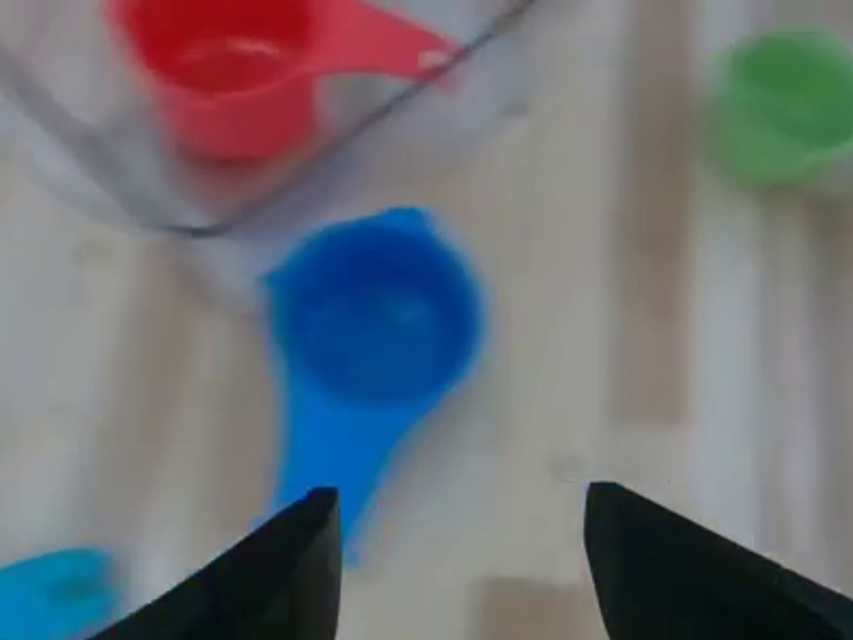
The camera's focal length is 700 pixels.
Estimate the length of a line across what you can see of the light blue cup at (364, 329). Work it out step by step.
Real span ≈ 11.8 cm
Edges: (277, 477), (430, 219)
Span in pixels = sqrt((430 - 277)^2 + (477 - 219)^2) = 300 px
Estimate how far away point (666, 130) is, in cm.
36.2
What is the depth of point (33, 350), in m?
0.30
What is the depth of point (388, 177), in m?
0.34
